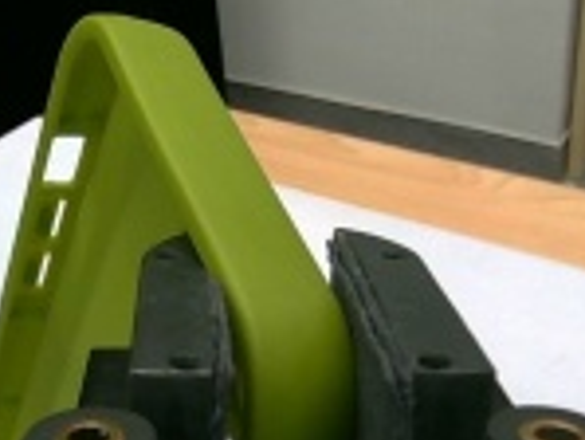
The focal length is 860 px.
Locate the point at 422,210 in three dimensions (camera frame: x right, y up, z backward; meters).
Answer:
(0.073, 0.005, -0.503)

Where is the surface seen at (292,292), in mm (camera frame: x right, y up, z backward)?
(0, -8, -93)

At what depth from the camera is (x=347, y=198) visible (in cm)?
52.1

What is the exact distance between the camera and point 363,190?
52.5 cm

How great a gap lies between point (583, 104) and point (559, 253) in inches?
45.21

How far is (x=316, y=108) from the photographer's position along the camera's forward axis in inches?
72.63

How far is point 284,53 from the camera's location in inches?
71.50

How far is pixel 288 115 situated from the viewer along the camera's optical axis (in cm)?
190.2

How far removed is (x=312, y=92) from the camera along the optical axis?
1.84 meters

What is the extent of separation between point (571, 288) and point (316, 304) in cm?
32.9

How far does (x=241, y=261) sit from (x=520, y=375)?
28.5 centimetres

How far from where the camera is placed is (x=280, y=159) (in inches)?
22.35

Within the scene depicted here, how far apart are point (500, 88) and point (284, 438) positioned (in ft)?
5.13

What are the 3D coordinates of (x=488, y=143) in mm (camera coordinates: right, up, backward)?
(365, 144, -1663)

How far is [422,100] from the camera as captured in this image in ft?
5.55

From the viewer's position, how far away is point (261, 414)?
85 mm
